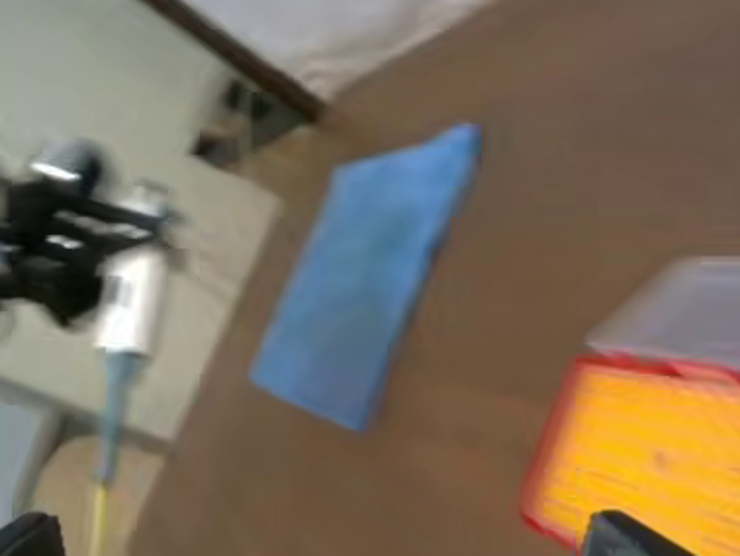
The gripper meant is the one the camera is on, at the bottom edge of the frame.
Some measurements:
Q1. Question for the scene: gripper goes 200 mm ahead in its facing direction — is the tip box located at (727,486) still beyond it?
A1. No.

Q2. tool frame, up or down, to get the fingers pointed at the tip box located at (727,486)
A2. down

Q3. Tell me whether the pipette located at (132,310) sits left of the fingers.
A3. Yes.

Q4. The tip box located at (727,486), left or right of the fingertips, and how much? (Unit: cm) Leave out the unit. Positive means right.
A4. 14.6

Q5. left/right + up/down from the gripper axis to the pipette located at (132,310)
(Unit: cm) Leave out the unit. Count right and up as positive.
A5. -13.6, -12.4

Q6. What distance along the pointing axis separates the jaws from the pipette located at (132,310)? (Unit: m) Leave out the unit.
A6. 0.319

